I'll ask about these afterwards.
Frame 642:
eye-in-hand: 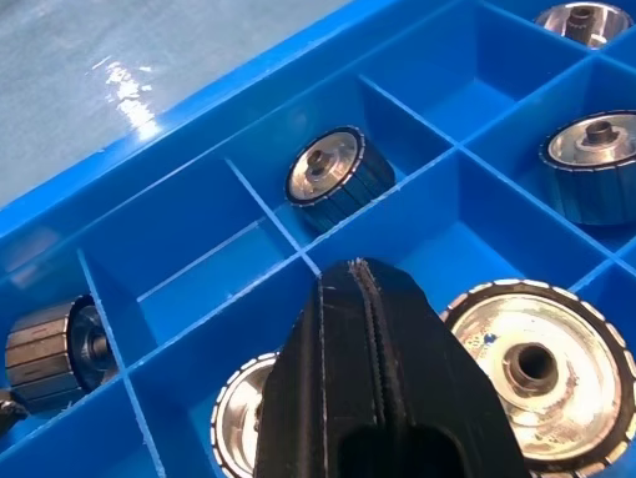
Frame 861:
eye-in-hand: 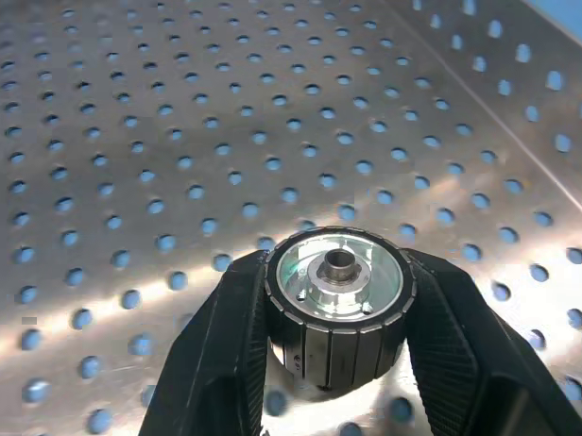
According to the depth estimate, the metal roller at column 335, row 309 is 8.0 cm from the camera.
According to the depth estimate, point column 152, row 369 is 11.2 cm from the camera.
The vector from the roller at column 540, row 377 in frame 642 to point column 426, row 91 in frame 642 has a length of 12.0 cm.
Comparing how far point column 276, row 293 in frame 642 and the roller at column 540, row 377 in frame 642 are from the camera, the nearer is the roller at column 540, row 377 in frame 642.
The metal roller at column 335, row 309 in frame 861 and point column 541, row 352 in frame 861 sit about 7.8 cm from each other.
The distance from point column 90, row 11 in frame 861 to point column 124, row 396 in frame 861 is 21.5 cm.
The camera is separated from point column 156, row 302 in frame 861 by 12.3 cm.
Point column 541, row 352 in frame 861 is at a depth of 11.3 cm.
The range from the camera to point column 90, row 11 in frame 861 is 21.6 cm.
